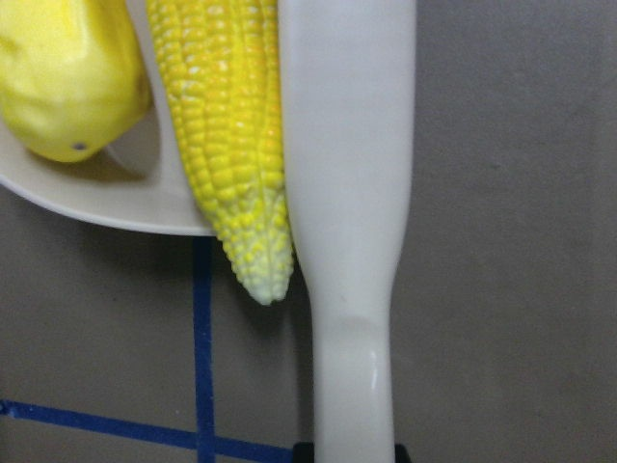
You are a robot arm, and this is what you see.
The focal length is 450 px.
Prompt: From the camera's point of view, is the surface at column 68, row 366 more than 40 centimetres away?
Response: No.

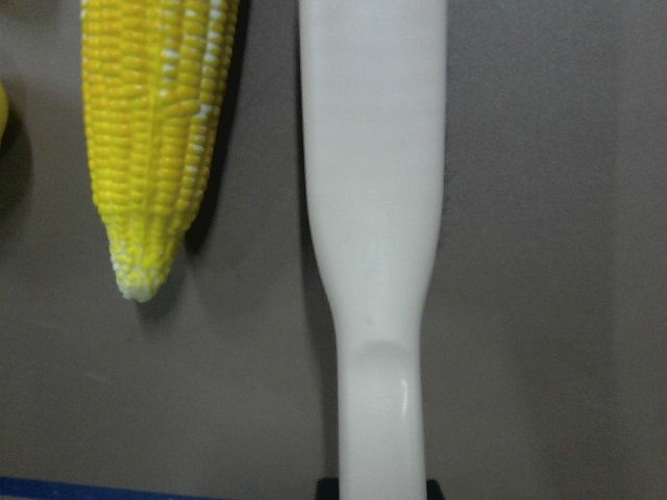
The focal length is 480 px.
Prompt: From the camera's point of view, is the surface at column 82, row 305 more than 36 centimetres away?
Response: No.

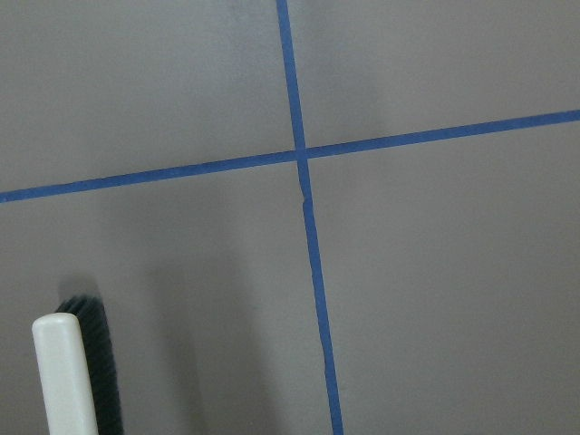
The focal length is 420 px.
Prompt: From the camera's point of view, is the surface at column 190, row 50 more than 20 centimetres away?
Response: Yes.

